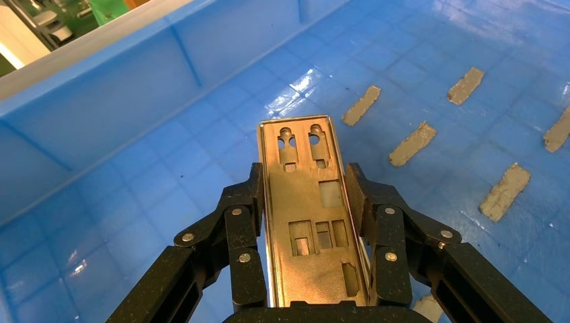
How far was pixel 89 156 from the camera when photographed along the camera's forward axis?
8.94 inches

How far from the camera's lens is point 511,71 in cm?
24.9

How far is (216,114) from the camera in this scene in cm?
25.1

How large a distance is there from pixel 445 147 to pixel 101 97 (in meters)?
0.252

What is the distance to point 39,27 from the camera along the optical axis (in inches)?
62.94

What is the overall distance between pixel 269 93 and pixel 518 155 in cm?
19.7

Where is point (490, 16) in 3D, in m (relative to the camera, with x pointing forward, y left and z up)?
(0.288, -0.203, 0.148)

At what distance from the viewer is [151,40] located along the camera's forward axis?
0.206 m

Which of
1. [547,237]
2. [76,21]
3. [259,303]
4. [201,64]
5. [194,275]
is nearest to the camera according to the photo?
[259,303]

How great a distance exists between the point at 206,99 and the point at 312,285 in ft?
0.623

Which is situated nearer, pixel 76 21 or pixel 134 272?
pixel 134 272

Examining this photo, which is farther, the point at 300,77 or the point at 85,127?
the point at 300,77

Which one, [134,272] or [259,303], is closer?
[259,303]

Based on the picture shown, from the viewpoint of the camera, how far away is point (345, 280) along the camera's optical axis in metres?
0.137

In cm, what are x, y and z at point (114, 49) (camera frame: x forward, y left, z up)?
(19.9, 11.7, 7.9)

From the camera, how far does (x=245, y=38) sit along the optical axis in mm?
259

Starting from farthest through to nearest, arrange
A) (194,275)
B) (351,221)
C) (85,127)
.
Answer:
(85,127), (351,221), (194,275)

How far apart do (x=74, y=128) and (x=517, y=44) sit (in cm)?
37.6

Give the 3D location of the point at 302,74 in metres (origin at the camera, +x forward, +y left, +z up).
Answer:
(0.267, -0.016, 0.083)

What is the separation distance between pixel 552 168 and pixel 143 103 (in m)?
0.304

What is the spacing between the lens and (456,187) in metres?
0.200

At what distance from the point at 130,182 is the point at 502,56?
1.093 feet

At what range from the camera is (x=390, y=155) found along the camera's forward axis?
21.6 cm
